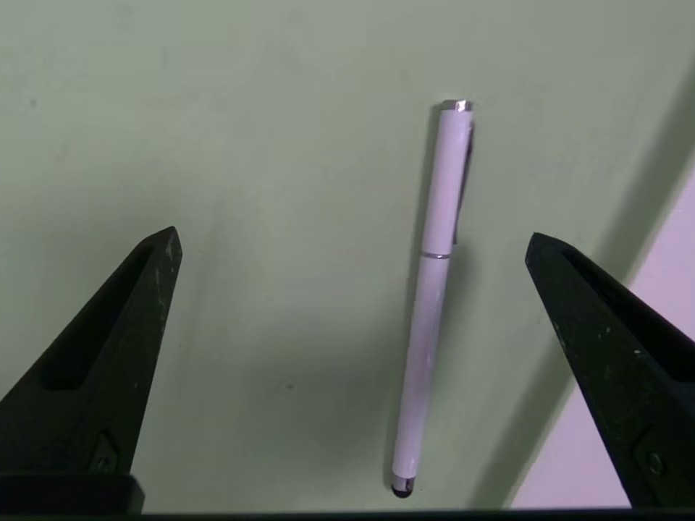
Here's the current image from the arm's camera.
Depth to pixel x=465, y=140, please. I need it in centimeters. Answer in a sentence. Pixel x=465, y=140 lies at roughly 14.1 cm from the camera.
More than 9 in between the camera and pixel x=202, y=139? No
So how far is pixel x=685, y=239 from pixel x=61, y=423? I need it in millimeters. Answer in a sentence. Pixel x=685, y=239 and pixel x=61, y=423 are 180 mm apart.
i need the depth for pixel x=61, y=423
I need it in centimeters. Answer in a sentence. Pixel x=61, y=423 appears at a camera distance of 6.5 cm.
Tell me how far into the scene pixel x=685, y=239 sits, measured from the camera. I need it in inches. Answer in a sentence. The distance from the camera to pixel x=685, y=239 is 6.2 in.
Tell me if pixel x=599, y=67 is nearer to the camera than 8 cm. No
